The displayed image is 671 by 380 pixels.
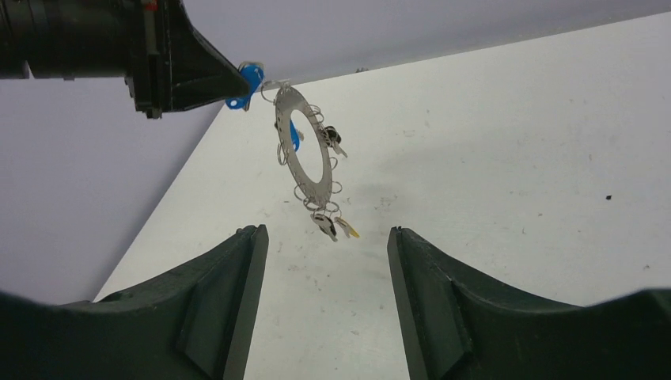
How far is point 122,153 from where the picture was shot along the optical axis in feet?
2.534

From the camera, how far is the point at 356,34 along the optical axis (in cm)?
76.1

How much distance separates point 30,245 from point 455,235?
2.454 ft

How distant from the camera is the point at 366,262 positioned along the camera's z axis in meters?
0.474

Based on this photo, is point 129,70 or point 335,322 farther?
point 335,322

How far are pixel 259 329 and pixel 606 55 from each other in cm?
64.7

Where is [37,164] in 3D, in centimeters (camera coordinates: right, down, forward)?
(-55.6, -4.7, 63.8)

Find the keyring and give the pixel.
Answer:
(304, 146)

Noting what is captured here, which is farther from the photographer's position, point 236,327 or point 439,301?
point 236,327

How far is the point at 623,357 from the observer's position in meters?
0.036

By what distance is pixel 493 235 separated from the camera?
0.419m

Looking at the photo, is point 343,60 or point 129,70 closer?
point 129,70

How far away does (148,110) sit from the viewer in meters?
0.250

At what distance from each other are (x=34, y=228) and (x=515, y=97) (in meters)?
0.879

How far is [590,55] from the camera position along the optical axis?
0.518 meters

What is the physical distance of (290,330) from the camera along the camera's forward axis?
0.463 m

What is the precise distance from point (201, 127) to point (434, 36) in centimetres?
64.1

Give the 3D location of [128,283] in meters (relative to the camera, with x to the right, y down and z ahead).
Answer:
(-0.412, 0.188, 0.686)
